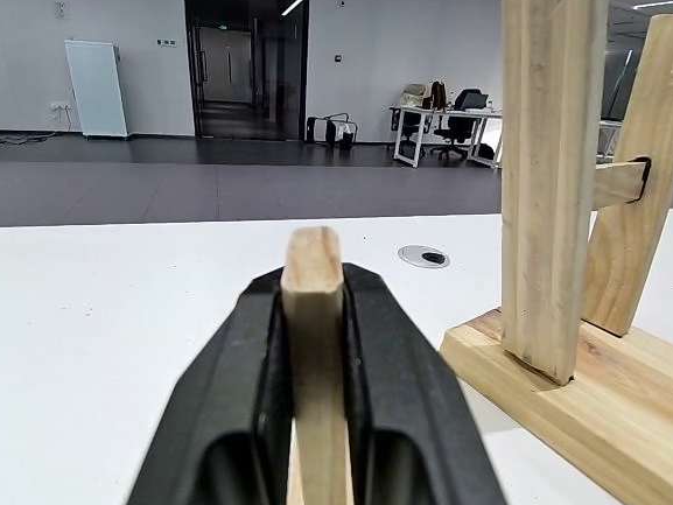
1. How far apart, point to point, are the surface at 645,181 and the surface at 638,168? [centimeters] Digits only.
1.1
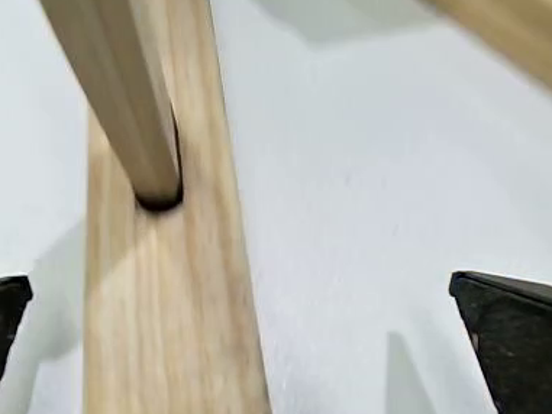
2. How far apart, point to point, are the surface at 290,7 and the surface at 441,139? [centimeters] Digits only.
7.9
